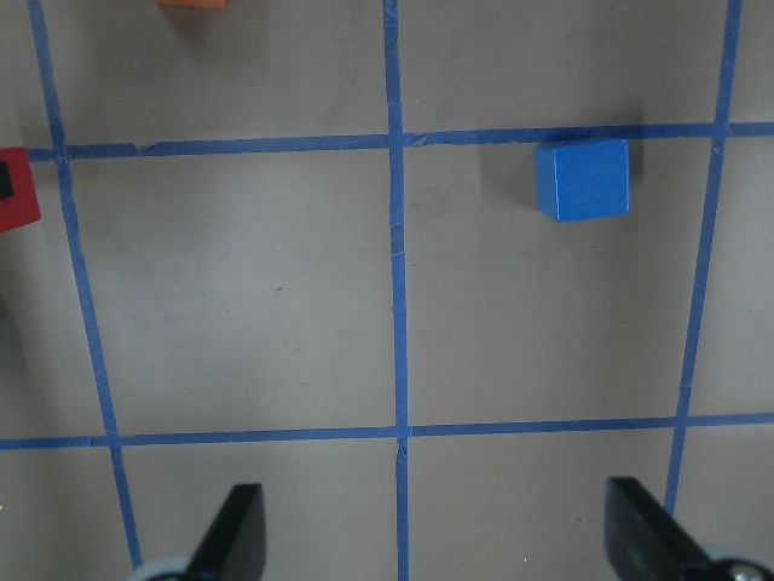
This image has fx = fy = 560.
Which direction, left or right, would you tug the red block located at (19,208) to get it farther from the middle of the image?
Left
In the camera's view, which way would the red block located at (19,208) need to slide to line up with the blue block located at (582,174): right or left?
Right
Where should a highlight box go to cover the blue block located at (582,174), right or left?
Right
